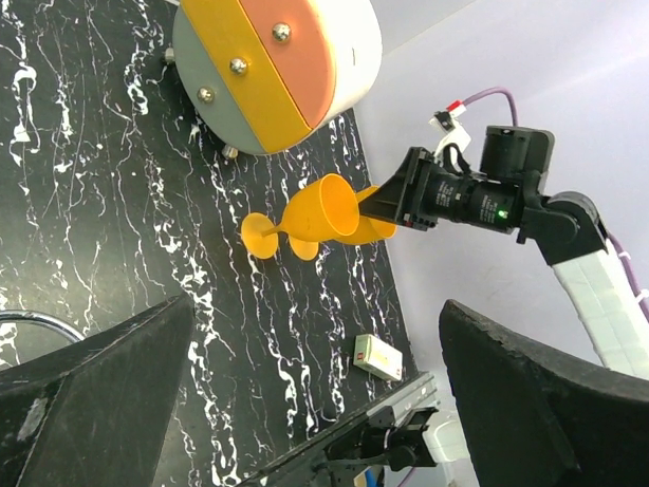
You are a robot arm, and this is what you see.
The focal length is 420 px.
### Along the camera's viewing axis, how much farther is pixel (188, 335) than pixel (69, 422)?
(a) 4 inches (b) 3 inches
(b) 3 inches

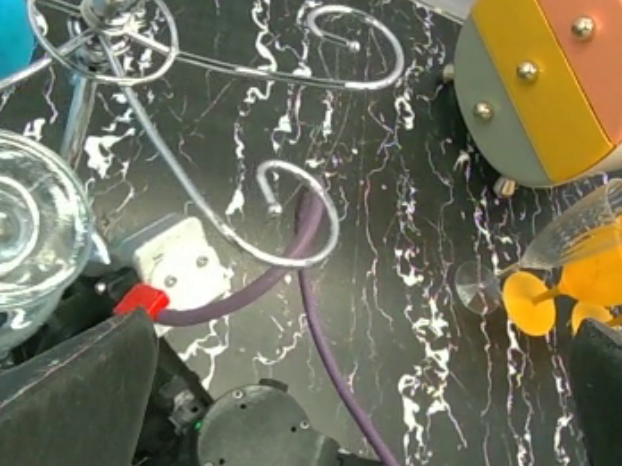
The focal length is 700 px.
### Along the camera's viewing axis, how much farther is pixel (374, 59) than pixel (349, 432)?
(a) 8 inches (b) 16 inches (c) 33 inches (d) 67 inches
(a) 8 inches

